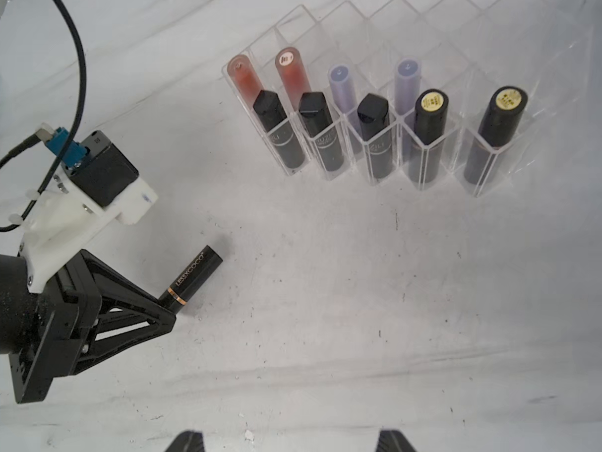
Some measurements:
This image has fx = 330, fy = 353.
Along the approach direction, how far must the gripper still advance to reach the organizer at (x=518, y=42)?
Approximately 26.6 centimetres
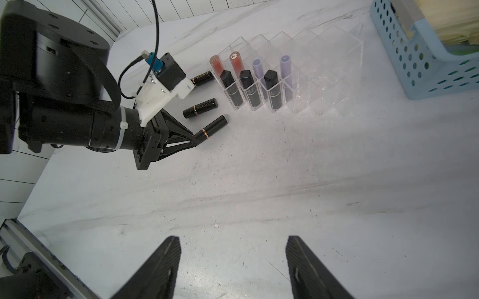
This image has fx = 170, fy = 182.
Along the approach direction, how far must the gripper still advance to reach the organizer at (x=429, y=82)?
Approximately 16.4 centimetres
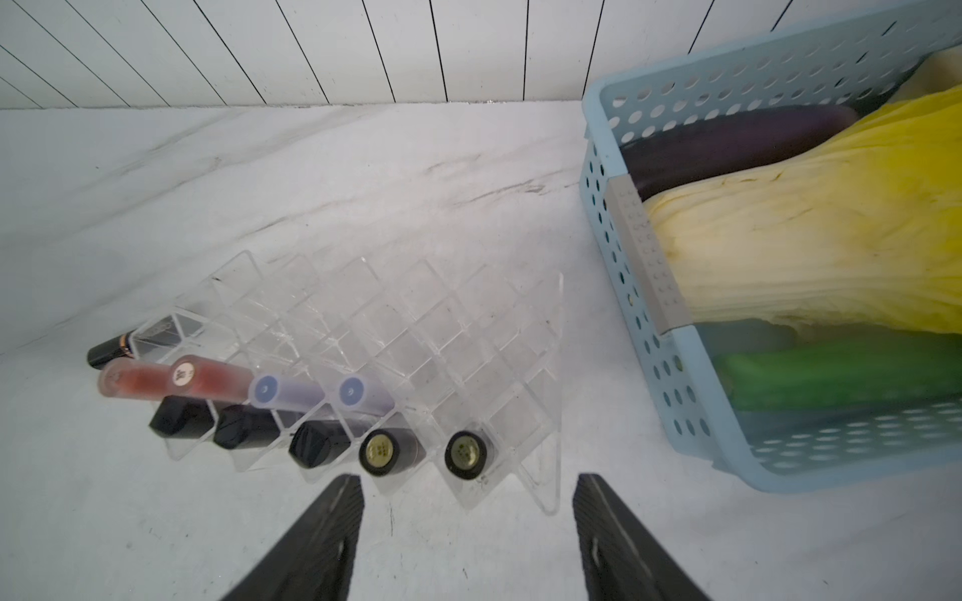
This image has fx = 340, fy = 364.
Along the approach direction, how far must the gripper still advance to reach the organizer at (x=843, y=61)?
Approximately 19.2 centimetres
